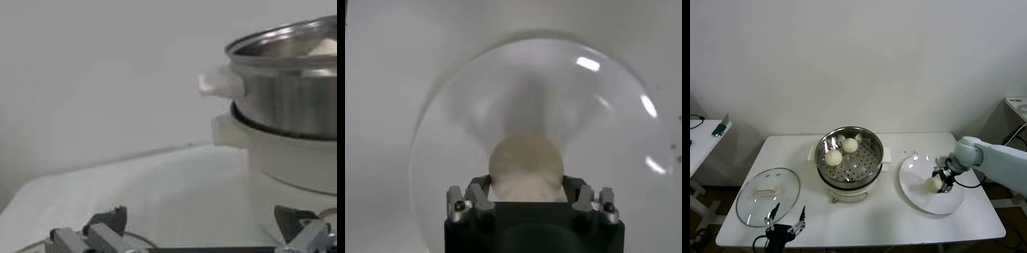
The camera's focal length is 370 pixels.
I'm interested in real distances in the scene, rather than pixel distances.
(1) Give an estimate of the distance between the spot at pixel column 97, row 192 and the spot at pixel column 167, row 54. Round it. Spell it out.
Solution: Twenty-eight centimetres.
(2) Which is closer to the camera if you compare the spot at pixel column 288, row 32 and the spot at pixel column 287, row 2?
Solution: The spot at pixel column 288, row 32.
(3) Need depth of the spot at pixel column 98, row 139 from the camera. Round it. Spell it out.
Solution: Seventy-five centimetres.
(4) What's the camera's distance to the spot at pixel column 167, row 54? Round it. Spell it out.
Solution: Seventy centimetres.
